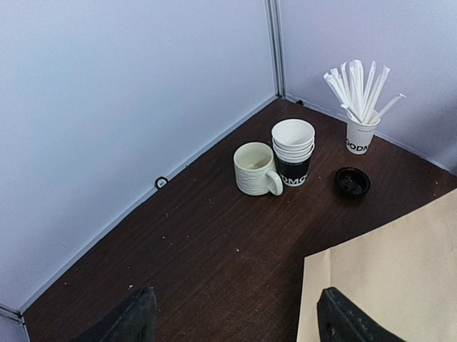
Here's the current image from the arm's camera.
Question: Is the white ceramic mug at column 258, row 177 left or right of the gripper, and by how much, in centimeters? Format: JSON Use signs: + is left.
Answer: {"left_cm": -5}

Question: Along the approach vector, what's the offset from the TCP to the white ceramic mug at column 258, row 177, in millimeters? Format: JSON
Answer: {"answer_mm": 410}

